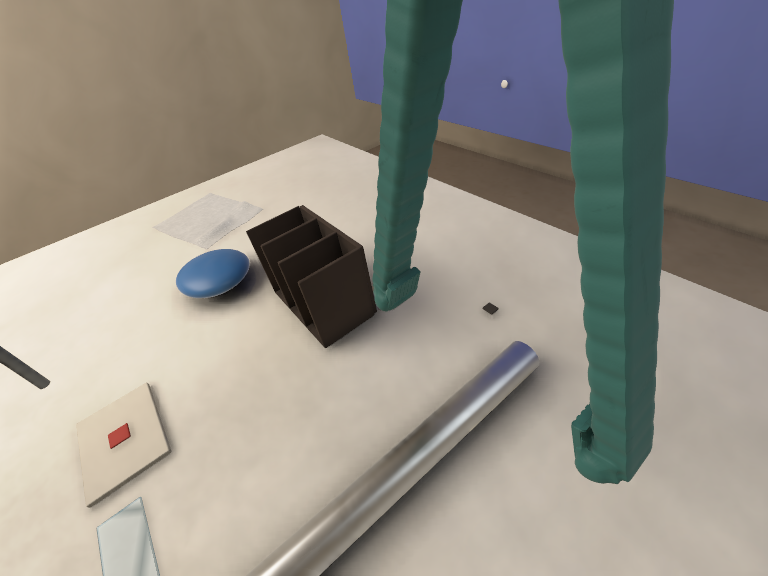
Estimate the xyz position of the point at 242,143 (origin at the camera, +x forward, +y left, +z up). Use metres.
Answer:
(2.291, 0.910, 0.930)

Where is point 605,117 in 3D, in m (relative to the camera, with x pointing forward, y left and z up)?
(0.120, -0.075, 0.058)

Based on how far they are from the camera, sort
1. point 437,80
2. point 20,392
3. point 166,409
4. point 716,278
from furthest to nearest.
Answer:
point 716,278 → point 20,392 → point 166,409 → point 437,80

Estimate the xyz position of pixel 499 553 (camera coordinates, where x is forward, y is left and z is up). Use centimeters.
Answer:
(34.8, -11.3, -26.0)

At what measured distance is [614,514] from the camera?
1.177 feet

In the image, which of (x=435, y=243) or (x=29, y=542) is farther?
(x=435, y=243)

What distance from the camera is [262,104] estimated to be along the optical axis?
7.398ft

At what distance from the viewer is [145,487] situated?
44.1 cm

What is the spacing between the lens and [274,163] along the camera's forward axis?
1.128 metres

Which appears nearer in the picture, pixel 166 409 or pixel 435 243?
pixel 166 409

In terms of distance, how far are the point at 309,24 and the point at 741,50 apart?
2.253 m

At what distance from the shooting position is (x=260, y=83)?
2191 millimetres

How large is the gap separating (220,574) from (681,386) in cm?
57.1

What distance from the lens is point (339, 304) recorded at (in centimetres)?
53.1

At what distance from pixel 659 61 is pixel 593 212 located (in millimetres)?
52

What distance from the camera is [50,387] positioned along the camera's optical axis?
1.899 feet

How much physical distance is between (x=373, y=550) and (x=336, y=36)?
2772 millimetres

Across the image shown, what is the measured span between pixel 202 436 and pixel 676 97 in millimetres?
1102

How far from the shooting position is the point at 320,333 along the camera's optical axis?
535 millimetres

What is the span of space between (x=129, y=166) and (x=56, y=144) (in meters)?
0.302

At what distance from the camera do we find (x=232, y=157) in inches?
90.30

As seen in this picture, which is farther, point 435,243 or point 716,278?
point 716,278

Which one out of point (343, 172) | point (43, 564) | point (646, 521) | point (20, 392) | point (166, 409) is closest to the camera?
point (646, 521)
